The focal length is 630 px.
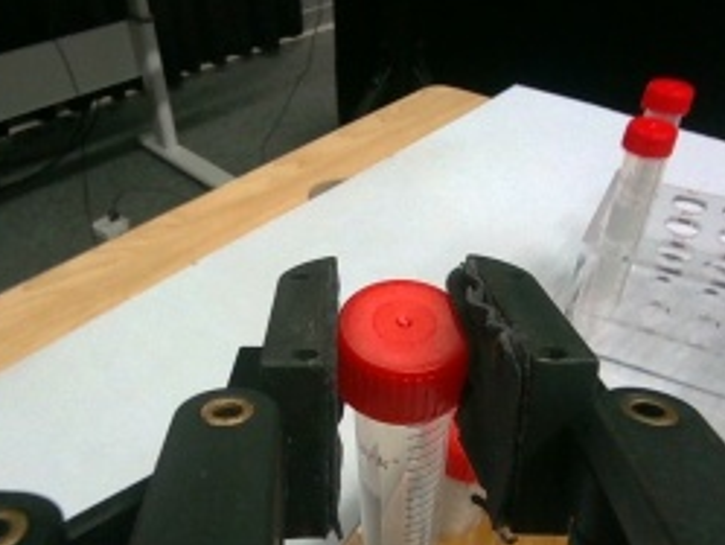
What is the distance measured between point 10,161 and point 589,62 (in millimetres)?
1628

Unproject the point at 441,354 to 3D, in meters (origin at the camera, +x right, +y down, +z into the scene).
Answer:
(0.011, 0.011, 0.086)

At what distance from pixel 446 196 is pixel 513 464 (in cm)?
41.5

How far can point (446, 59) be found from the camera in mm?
1498

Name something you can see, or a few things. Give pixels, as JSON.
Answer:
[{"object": "clear graduated tube", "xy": [394, 523]}]

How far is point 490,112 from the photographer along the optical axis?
1.962 feet

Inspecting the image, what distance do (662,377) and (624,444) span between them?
11.78 inches

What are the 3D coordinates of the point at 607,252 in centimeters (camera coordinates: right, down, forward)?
(11.6, -0.9, 30.4)

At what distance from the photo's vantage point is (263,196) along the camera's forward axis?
0.522 meters

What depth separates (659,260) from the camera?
299mm

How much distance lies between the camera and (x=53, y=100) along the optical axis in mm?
1610

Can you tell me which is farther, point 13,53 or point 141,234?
point 13,53

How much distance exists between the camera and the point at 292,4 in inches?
100.84

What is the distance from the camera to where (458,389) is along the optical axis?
8.9 cm

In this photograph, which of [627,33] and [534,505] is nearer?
[534,505]

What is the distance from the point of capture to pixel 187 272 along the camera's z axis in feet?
1.332

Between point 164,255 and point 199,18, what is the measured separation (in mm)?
2085

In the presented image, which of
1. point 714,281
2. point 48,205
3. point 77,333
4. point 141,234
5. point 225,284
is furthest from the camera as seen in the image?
point 48,205
